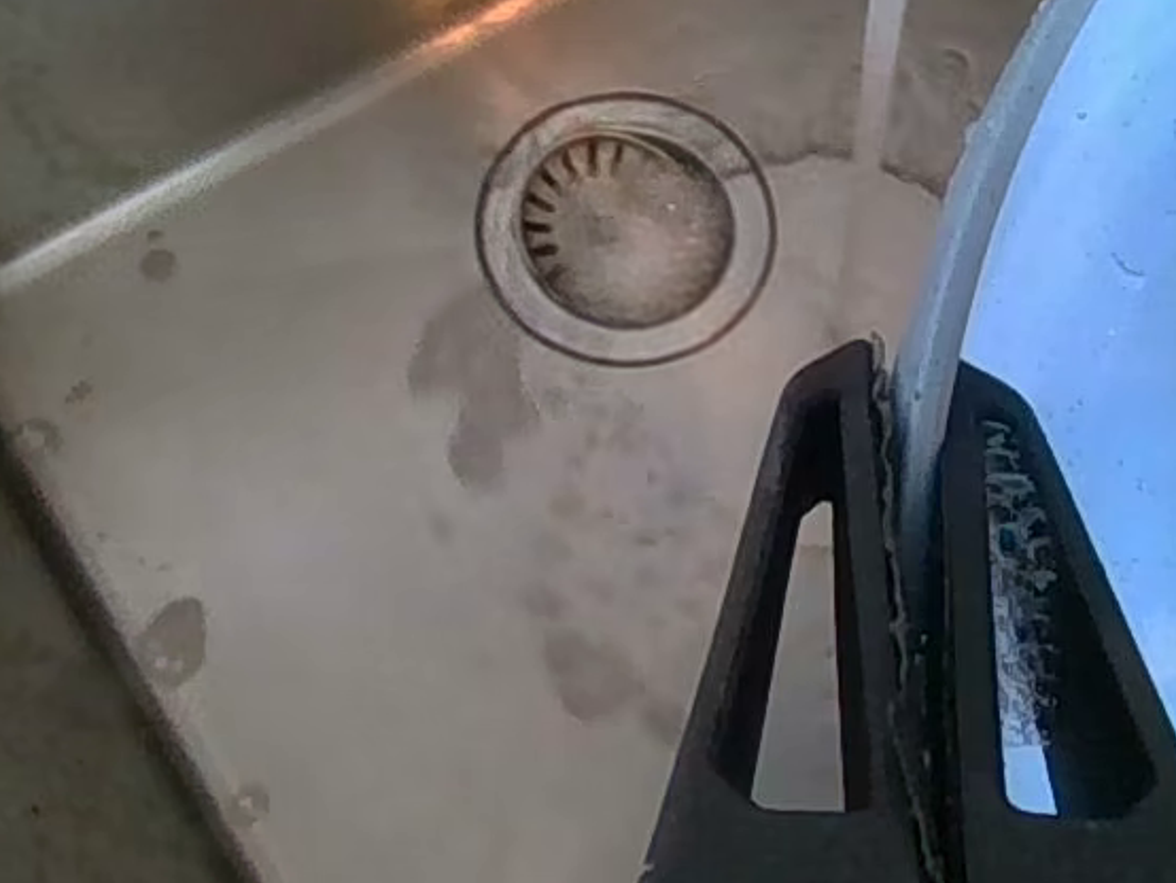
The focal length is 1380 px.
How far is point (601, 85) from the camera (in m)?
0.56
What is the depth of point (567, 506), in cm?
51.0
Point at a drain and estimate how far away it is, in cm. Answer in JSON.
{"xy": [623, 209], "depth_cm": 54.6}
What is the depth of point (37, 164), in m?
0.48
